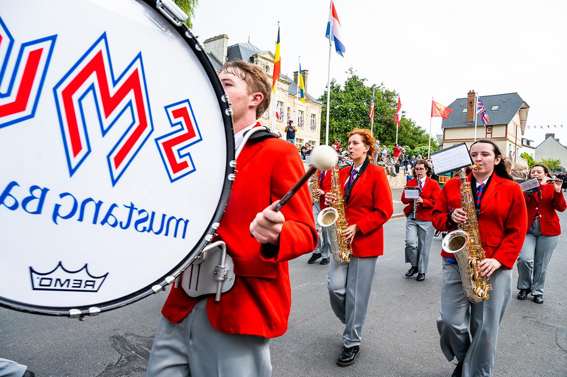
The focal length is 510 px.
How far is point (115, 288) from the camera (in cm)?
159.6
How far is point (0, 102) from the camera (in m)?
1.44
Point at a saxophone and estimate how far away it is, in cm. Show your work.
Position in the image: (468, 246)
Edge pixels: (461, 169), (474, 302)
Size in the image = √((474 − 461)² + (302 − 169)²) = 134 px
True size ≈ 81.3 cm
Distance = focal length × true size / size in the image = 510 × 81.3 / 134 = 309.4 cm
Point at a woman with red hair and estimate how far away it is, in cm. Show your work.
Position in the image: (360, 239)
Edge pixels: (347, 365), (369, 130)
Size in the image = √((369 − 347)² + (365 − 130)²) = 236 px
True size ≈ 169.0 cm
Distance = focal length × true size / size in the image = 510 × 169.0 / 236 = 365.2 cm
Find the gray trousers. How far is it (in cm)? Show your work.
Position in the image: (351, 294)
Edge pixels: (348, 347), (352, 257)
Size in the image = √((352 − 348)² + (347 − 257)²) = 90 px
True size ≈ 64.2 cm
Distance = focal length × true size / size in the image = 510 × 64.2 / 90 = 363.8 cm
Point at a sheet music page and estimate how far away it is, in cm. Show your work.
Position in the image: (451, 158)
Edge pixels: (433, 165), (468, 153)
Size in the image = √((468 − 433)² + (165 − 153)²) = 37 px
True size ≈ 22.5 cm
Distance = focal length × true size / size in the image = 510 × 22.5 / 37 = 310.1 cm
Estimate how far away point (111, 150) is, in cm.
158.9
